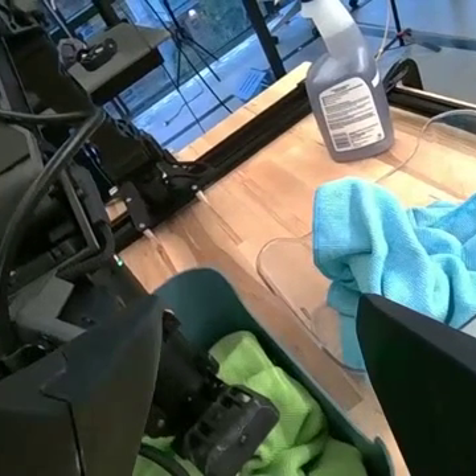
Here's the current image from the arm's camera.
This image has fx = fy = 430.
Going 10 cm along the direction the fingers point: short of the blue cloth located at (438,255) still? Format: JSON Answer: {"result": true}
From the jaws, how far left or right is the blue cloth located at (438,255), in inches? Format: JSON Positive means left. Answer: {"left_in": -6}
